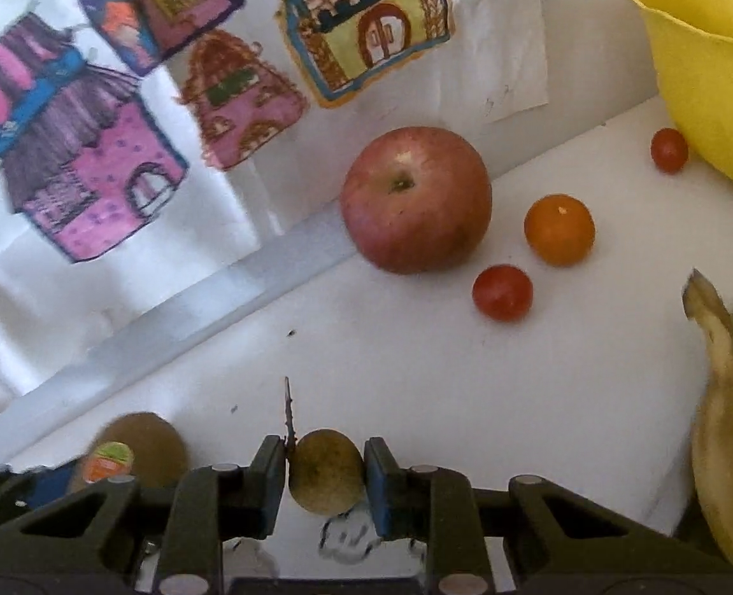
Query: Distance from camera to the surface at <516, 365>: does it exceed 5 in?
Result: Yes.
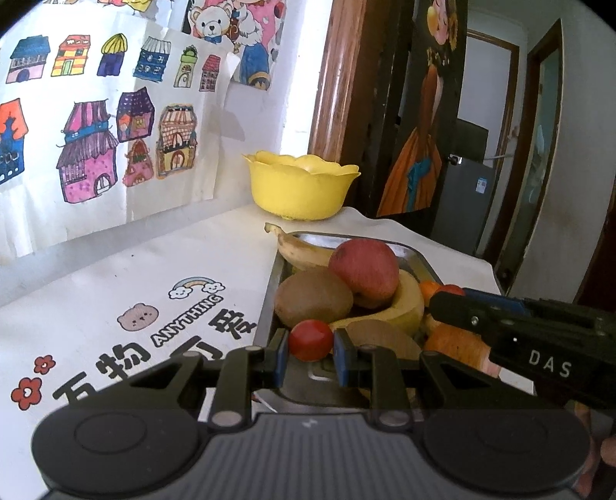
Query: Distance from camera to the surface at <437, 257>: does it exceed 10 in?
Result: Yes.
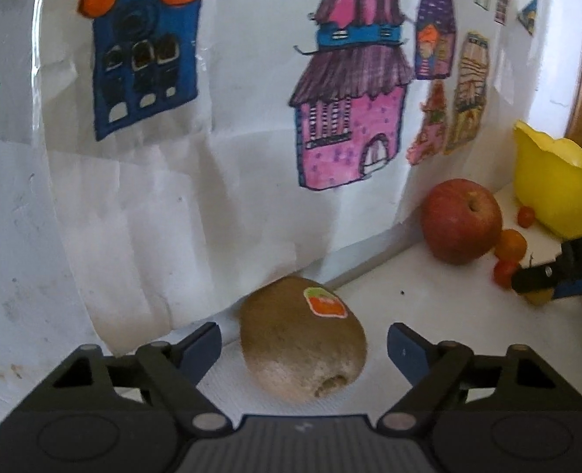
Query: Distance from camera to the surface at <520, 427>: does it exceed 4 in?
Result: No.
